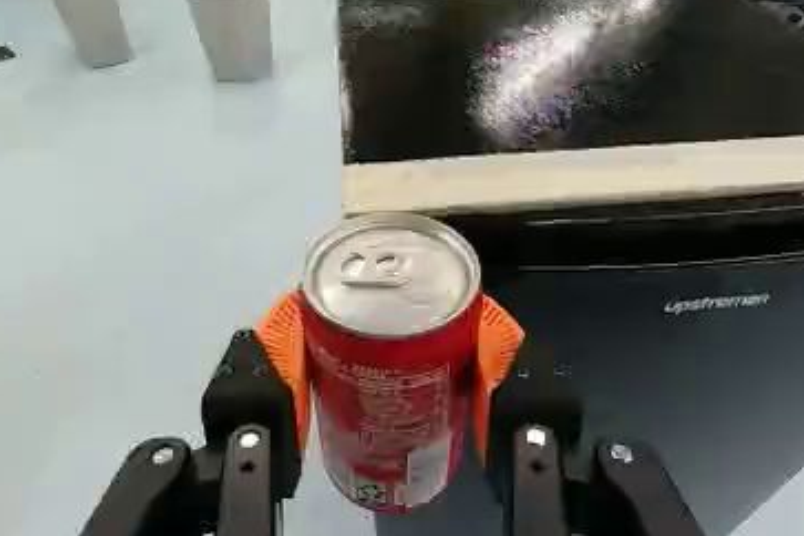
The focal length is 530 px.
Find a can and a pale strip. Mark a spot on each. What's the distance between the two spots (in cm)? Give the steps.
Can: pixel (388, 300), depth ≈ 16.1 cm
Pale strip: pixel (798, 162), depth ≈ 35.3 cm
Gap across the image ≈ 28.0 cm
Depth gap = 35.3 − 16.1 = 19.2 cm
Total distance = √(gap across the image² + depth gap²) = √(28.0² + 19.2²) = 34.0 cm
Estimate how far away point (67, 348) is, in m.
1.212
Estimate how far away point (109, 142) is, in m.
1.872
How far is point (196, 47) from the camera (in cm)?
247.9
